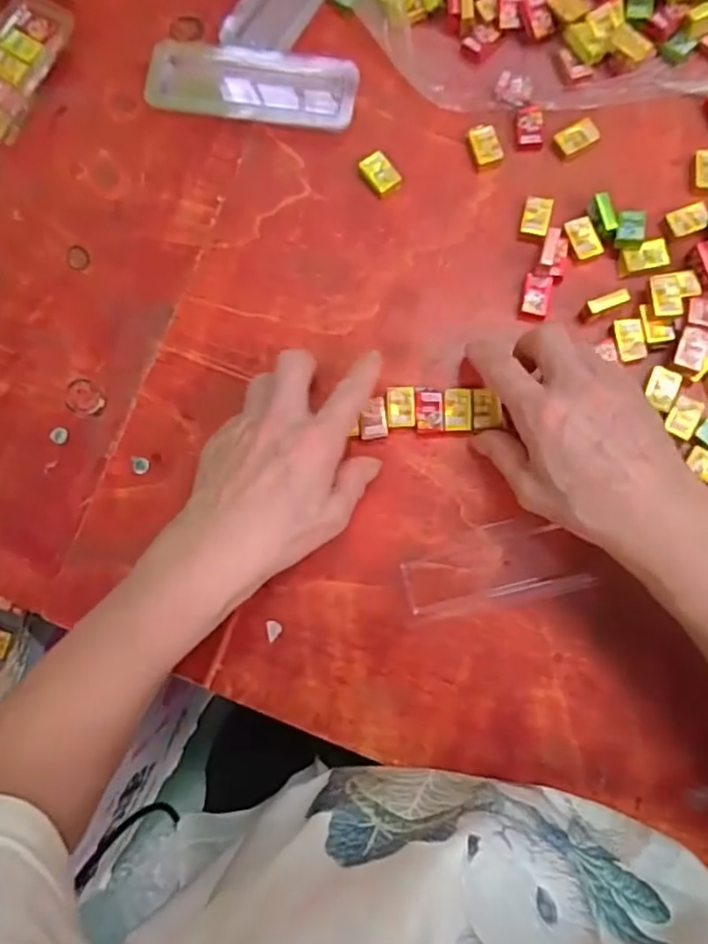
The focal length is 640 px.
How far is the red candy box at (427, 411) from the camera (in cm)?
38.8
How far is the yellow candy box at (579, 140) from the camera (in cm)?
40.7
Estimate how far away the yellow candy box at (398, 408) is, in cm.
38.8
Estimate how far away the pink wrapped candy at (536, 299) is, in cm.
39.0
